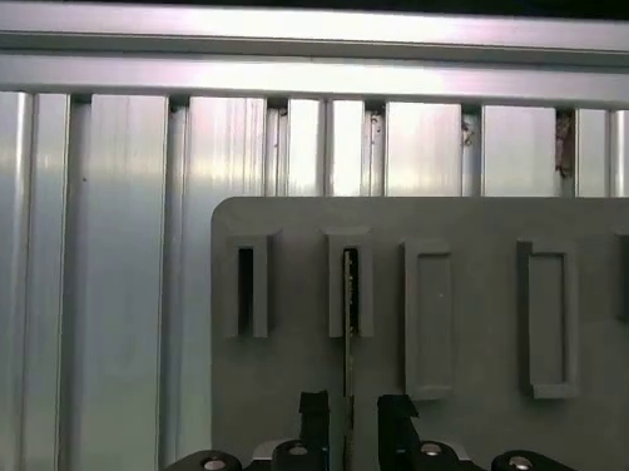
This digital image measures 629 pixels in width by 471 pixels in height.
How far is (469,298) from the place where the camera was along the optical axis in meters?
0.19

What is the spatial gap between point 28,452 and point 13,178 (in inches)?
4.31

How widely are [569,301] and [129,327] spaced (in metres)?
0.17

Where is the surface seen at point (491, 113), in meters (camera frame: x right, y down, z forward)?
(0.073, -0.050, 0.202)

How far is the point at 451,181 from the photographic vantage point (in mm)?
200

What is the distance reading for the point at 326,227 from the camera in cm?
19.2

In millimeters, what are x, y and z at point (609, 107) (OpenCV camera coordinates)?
(123, -54, 203)

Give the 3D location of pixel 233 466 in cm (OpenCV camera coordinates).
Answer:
(-1.7, 4.9, 10.6)

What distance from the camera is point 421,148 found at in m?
0.20

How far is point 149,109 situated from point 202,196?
0.136 ft

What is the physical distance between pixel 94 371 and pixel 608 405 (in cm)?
20.4

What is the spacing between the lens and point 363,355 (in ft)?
0.63

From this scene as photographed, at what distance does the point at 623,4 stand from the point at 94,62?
1.21 meters

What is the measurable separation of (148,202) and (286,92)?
71mm

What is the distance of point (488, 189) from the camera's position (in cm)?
20.0

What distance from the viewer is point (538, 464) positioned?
0.11m

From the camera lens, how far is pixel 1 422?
0.20 meters

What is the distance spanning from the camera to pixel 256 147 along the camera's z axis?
20.0 centimetres
